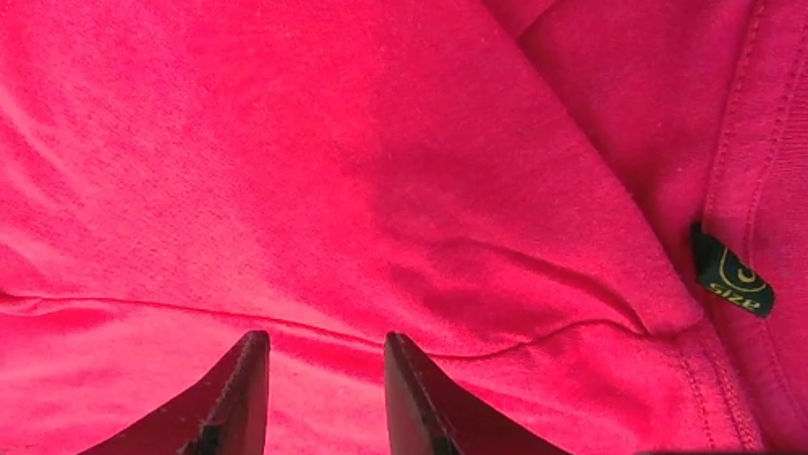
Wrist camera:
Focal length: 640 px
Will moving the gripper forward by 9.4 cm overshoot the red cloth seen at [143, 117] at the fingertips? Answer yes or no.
yes

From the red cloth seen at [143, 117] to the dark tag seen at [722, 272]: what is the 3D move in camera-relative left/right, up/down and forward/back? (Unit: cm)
right by 13.1 cm, down by 3.9 cm, back by 2.3 cm

